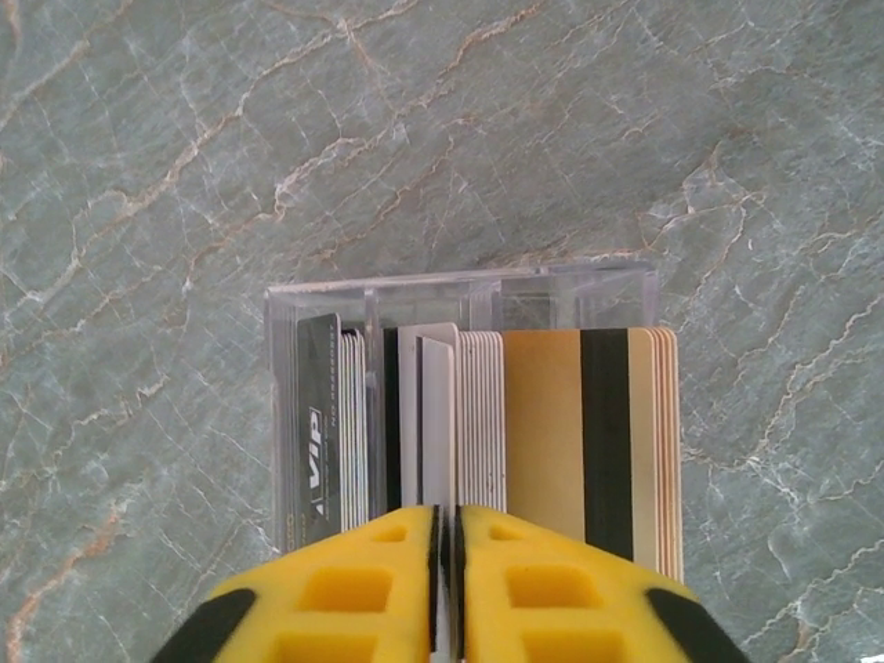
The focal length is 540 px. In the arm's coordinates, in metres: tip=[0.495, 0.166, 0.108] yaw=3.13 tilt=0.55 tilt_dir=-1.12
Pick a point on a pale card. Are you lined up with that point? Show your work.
Pale card: pixel (437, 401)
Spot straight below the gripper: (479, 491)
Gap right in the image ≈ -0.008 m
Gap up in the image ≈ 0.020 m
Image right, in the arm's axes = (cos(yaw), sin(yaw)) = (cos(3.13), sin(3.13)) = (-1.000, 0.012)
Image up, in the arm's axes = (-sin(yaw), cos(yaw)) = (-0.012, -1.000)
Move = gap right * image right + gap up * image up = -0.008 * (-1.000, 0.012) + 0.020 * (-0.012, -1.000) = (0.008, -0.020) m
Target = tip + move = (0.495, 0.166) + (0.008, -0.020) = (0.503, 0.146) m
Length of the move = sqrt(0.008^2 + (-0.020)^2) = 0.022 m
Lined up (within 0.02 m)? 0.022 >= 0.02, so no
